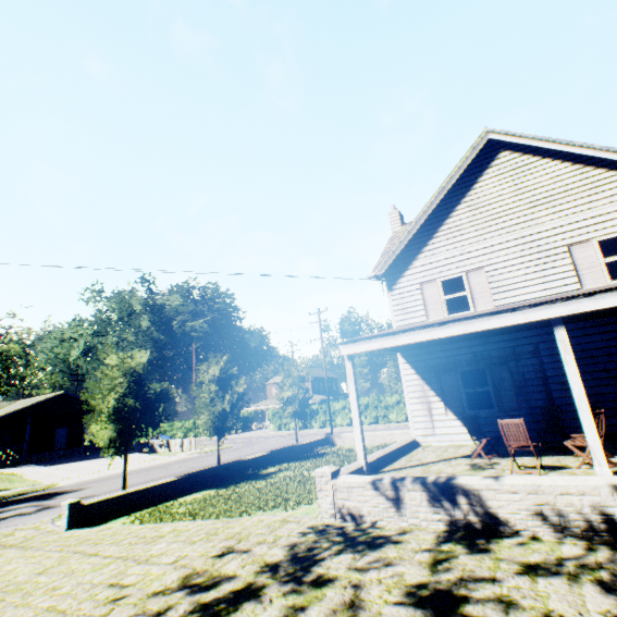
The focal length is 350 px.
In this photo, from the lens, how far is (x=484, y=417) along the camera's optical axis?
1196cm

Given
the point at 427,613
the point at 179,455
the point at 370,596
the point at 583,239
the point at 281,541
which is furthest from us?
the point at 179,455

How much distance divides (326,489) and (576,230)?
37.5ft

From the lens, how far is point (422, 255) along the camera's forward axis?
14083mm

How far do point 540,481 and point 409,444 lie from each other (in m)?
7.01

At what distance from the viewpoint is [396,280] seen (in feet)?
47.6

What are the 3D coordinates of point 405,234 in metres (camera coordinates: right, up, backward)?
(4.00, 3.05, -14.11)

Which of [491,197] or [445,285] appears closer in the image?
[491,197]

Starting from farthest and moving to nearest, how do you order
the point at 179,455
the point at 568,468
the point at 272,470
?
1. the point at 179,455
2. the point at 272,470
3. the point at 568,468

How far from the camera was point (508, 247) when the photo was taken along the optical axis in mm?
12399

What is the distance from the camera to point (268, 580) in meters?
5.27

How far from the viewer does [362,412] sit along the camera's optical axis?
1749 inches

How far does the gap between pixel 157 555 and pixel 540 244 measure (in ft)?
46.0

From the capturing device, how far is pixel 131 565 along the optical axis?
6864mm

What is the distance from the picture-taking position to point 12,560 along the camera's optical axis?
377 inches

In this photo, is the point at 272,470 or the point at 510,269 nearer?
the point at 510,269

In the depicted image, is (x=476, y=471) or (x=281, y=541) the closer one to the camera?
(x=281, y=541)

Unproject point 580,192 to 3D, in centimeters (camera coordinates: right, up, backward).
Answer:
(926, 397, -1147)

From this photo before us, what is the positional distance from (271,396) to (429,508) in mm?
62998

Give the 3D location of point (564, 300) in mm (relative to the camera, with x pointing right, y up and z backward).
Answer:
(5334, 165, -7101)

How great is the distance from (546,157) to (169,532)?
16700 mm

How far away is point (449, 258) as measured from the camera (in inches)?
530

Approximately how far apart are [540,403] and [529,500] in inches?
263
